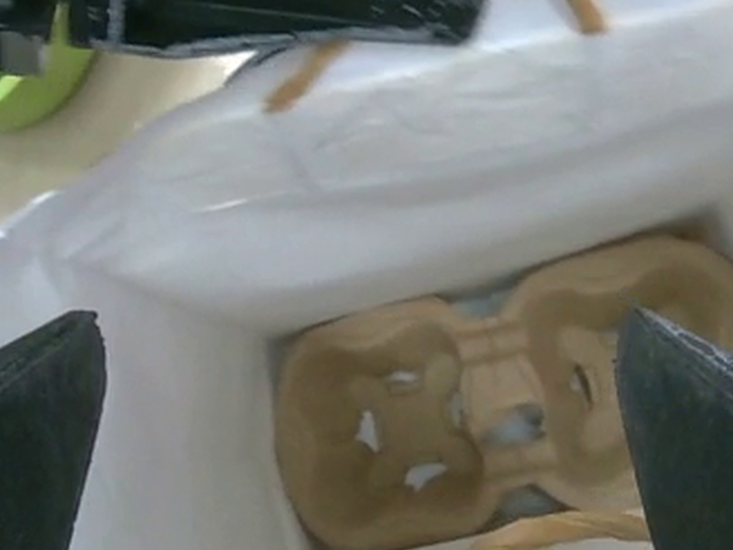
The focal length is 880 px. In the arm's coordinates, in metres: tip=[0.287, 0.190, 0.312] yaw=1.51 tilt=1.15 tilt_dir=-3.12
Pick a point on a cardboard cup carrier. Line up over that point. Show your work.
Cardboard cup carrier: at (517, 390)
Going straight down, the gripper lands at: (470, 411)
Gap right in the image: about 0.021 m
Gap up in the image: about 0.008 m
Image right, in the arm's axes = (cos(yaw), sin(yaw)) = (cos(1.51), sin(1.51)) = (0.061, 0.998)
Image up, in the arm's axes = (-sin(yaw), cos(yaw)) = (-0.998, 0.061)
Move = gap right * image right + gap up * image up = 0.021 * (0.061, 0.998) + 0.008 * (-0.998, 0.061) = (-0.007, 0.021) m
New position = tip + move = (0.287, 0.190) + (-0.007, 0.021) = (0.280, 0.211) m
Length of the move = sqrt((-0.007)^2 + 0.021^2) = 0.022 m
Already lined up (within 0.02 m)? 0.022 >= 0.02, so no
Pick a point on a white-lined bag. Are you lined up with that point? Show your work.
White-lined bag: at (528, 144)
Going straight down, the gripper lands at: (470, 411)
Gap right in the image: about 0.030 m
Gap up in the image: about 0.060 m
Image right, in the arm's axes = (cos(yaw), sin(yaw)) = (cos(1.51), sin(1.51)) = (0.061, 0.998)
Image up, in the arm's axes = (-sin(yaw), cos(yaw)) = (-0.998, 0.061)
Move = gap right * image right + gap up * image up = 0.030 * (0.061, 0.998) + 0.060 * (-0.998, 0.061) = (-0.058, 0.034) m
New position = tip + move = (0.287, 0.190) + (-0.058, 0.034) = (0.229, 0.224) m
Length of the move = sqrt((-0.058)^2 + 0.034^2) = 0.067 m
Lined up (within 0.02 m)? 0.067 >= 0.02, so no
